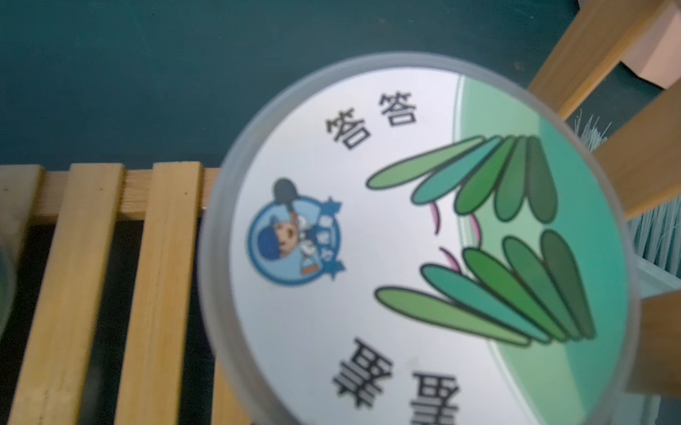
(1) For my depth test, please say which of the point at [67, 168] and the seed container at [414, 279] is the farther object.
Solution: Farther: the point at [67, 168]
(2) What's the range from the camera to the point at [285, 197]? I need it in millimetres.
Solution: Roughly 75 mm from the viewpoint.
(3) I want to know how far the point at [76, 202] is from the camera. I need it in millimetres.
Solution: 159 mm, roughly.
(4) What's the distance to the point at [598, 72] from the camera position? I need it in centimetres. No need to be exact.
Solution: 9 cm, roughly.
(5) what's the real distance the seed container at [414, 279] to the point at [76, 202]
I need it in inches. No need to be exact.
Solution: It comes to 6 in.
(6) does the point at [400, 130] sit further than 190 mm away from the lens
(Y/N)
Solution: N
